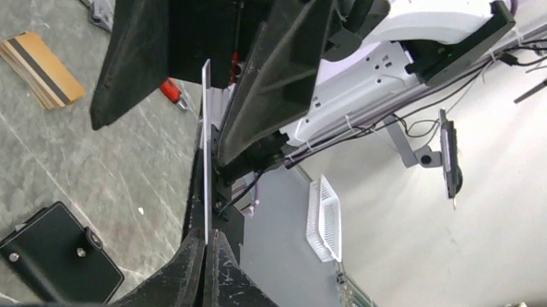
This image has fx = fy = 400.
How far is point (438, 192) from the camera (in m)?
1.428
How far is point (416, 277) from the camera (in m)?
1.888
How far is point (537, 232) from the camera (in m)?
1.598
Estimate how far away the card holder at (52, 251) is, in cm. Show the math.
Physical size ≈ 7.9 cm
Edges: (33, 290), (94, 233)
Size in pixels = √((94 − 33)² + (290 − 233)²) = 83 px
Distance from the camera = focal length × physical size ÷ size in pixels = 400 × 7.9 ÷ 83 = 38.1 cm
